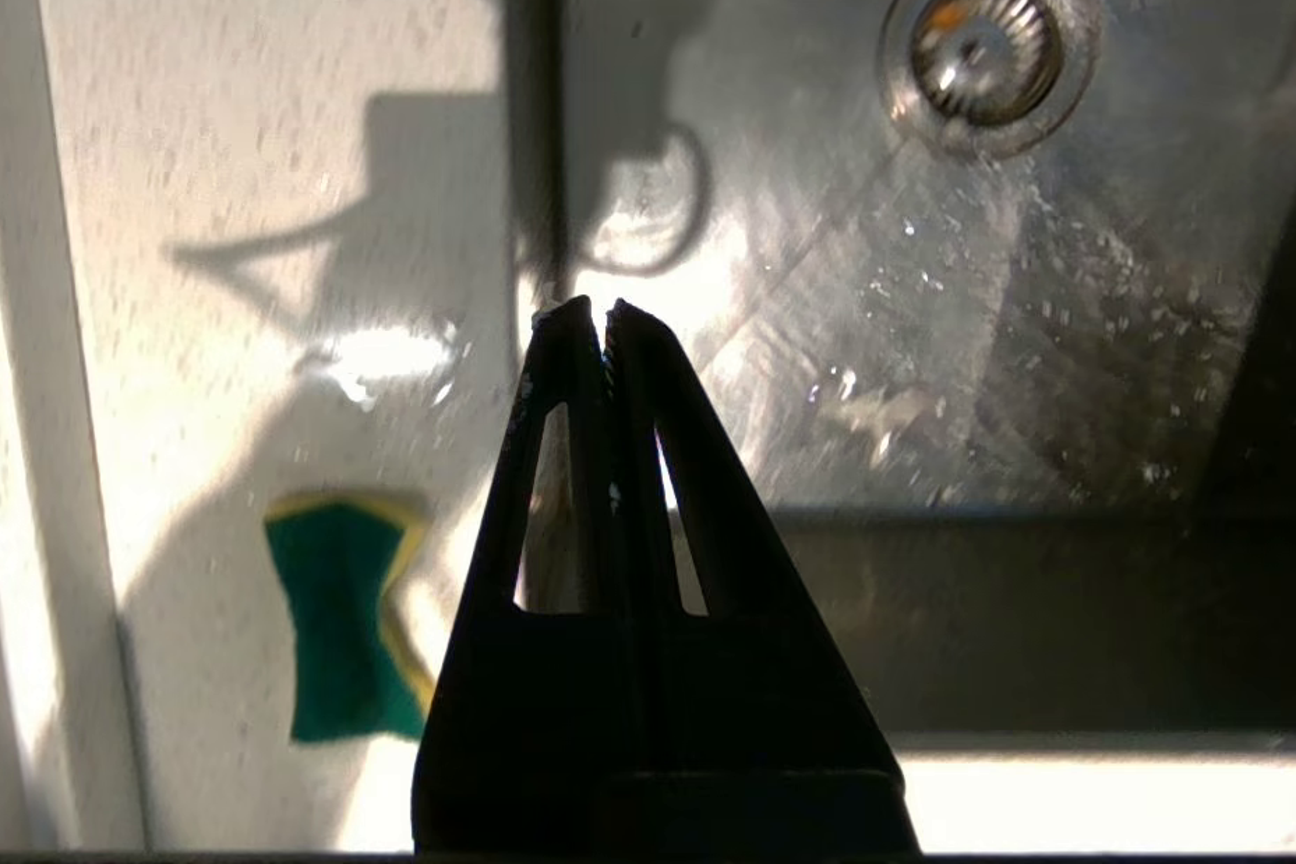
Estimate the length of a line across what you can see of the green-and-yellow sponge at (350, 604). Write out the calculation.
True size: about 9.3 cm
Edge pixels: (346, 490), (356, 738)
Size in pixels = sqrt((356 - 346)^2 + (738 - 490)^2) = 248 px
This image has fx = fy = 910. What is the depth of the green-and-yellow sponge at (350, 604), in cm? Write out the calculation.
Depth = focal length * true size / size in pixels = 910 * 9.3 / 248 = 34.1 cm
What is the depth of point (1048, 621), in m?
0.443
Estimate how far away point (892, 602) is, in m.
0.464
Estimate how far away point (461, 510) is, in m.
0.326
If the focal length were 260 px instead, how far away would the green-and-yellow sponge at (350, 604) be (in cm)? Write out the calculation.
Depth = focal length * true size / size in pixels = 260 * 9.3 / 248 = 9.8 cm
